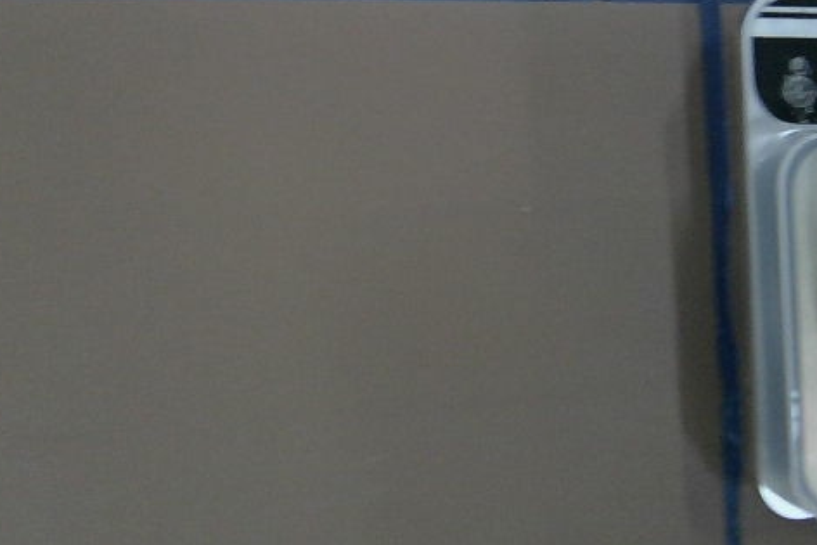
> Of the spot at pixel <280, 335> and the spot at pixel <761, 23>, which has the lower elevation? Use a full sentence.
Of the spot at pixel <280, 335> and the spot at pixel <761, 23>, the spot at pixel <280, 335> is lower.
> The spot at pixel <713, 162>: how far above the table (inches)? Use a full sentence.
Measured up from the table, the spot at pixel <713, 162> is at 0.0 in.
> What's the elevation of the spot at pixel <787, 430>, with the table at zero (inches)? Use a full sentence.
Measured up from the table, the spot at pixel <787, 430> is at 1.3 in.
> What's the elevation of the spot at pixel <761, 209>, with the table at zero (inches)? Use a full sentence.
Relative to the table, the height of the spot at pixel <761, 209> is 1.0 in.
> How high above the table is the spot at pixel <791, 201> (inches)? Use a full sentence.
Relative to the table, the height of the spot at pixel <791, 201> is 1.4 in.
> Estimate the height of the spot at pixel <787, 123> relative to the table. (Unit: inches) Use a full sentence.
Measured up from the table, the spot at pixel <787, 123> is at 1.0 in.
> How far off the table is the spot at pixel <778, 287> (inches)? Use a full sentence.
Measured up from the table, the spot at pixel <778, 287> is at 1.3 in.
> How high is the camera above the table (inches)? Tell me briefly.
The camera is 11.2 in above the table.
